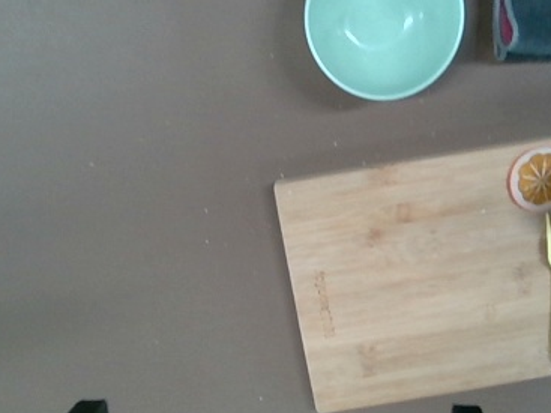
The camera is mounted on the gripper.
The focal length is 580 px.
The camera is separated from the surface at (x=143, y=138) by 51.3 centimetres.
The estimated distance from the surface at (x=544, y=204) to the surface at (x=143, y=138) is 35.6 centimetres.
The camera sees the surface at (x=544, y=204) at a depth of 49.6 centimetres.
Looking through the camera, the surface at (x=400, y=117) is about 49.9 centimetres away.
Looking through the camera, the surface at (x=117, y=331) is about 56.8 centimetres away.
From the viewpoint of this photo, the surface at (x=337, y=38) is 46.4 centimetres away.
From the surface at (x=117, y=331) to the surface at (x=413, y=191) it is 30.8 centimetres.
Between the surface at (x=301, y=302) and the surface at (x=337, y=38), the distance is 23.8 centimetres.
